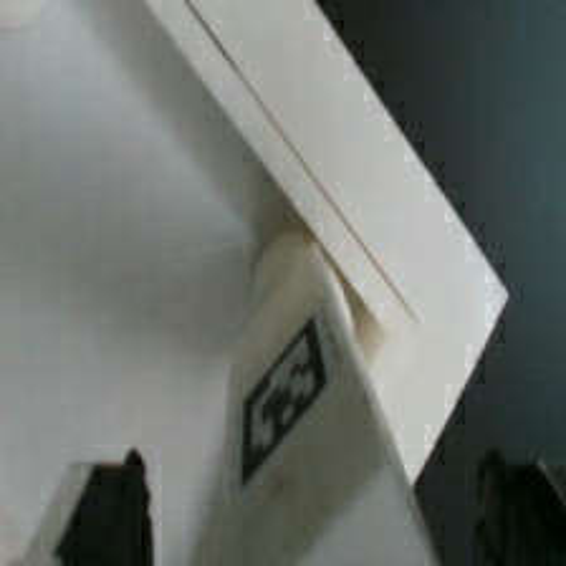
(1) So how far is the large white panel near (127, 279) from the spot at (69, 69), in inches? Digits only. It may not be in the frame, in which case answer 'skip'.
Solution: 1.7
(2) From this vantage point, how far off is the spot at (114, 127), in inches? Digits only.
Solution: 5.3
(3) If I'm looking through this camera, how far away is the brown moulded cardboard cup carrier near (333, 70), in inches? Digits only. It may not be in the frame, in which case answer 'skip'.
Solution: skip
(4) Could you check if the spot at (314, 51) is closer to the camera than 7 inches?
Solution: Yes
